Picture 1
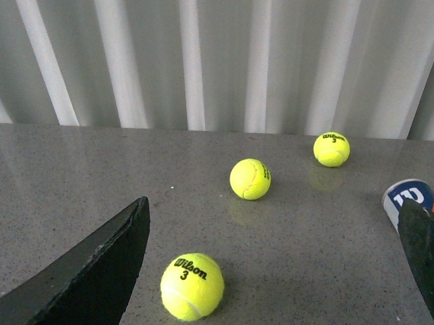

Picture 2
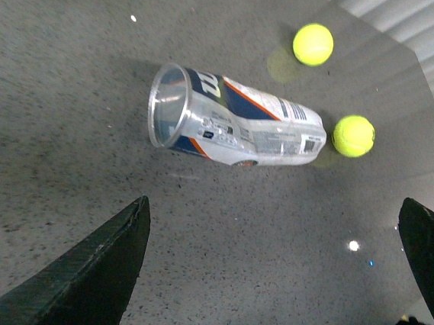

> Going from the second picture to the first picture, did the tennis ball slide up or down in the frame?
Down.
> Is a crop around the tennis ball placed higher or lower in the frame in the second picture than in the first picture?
Higher.
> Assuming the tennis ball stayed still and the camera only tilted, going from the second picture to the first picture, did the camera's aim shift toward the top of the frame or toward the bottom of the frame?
Toward the top of the frame.
